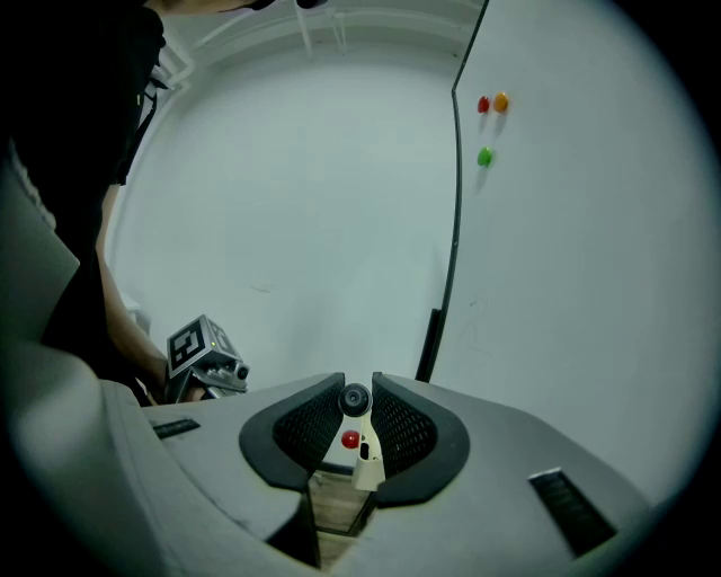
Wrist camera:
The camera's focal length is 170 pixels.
How far off is the marker end-on located at (355,399) from whoever took this picture? [meters] No need to be exact.

around 0.10 m

Which is further off, the spot at pixel (481,291) or the spot at pixel (266,397)?

the spot at pixel (481,291)

From this vantage point, how far off is the spot at pixel (344,331)? [meters] No need to be exact.

around 0.71 m

I'd like to know the distance between the spot at pixel (481,291) and the spot at pixel (299,344). [meters] No need to be exact.

around 0.73 m

Compute the depth of the spot at pixel (299,344) in camera coordinates. [meters] No need to be exact.

around 0.72 m

Give me the range from the camera to the spot at pixel (397,213). [meters] No need to be exact.

around 0.69 m

What's the range from the camera to the spot at pixel (345,206)? [meters] No need to be exact.

around 0.71 m

